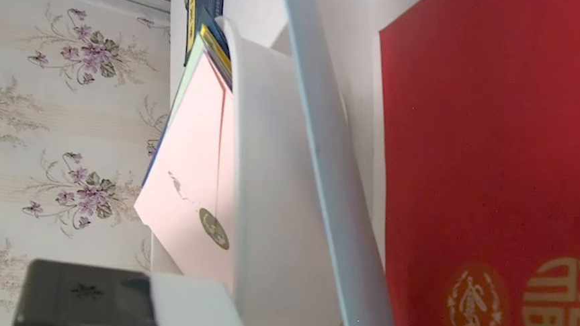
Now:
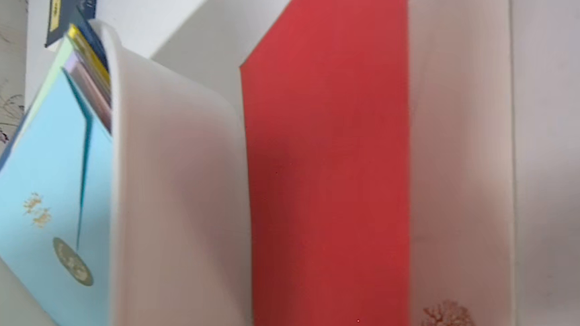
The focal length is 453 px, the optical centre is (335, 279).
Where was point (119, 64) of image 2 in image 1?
[238, 50]
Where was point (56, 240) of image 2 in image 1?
[201, 210]
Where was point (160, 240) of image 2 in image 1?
[274, 194]
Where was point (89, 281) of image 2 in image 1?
[226, 244]
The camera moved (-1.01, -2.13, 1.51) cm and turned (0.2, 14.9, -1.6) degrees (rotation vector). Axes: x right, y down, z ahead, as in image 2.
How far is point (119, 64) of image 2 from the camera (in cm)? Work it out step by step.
Match in image 1: (238, 50)
Lens distortion: small, but non-square pixels can throw off triangulation
Depth by eye ≈ 15.8 cm
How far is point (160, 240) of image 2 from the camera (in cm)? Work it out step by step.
Match in image 1: (274, 194)
Lens distortion: small
With the camera's turn undone = (274, 194) rotated by (-0.2, -14.9, 1.6) degrees = (149, 186)
Disparity in y = 186 - 240 = -54 px
Pixels from centre = 186 - 279 = -93 px
Depth = (focal length * move down - pixels from centre * move ahead) / disparity = (453 * (-2.13) - (-93) * 1.51) / (-54) = (-964.89 - (-140.43)) / (-54) = -824.46 / (-54) = 15.3 cm
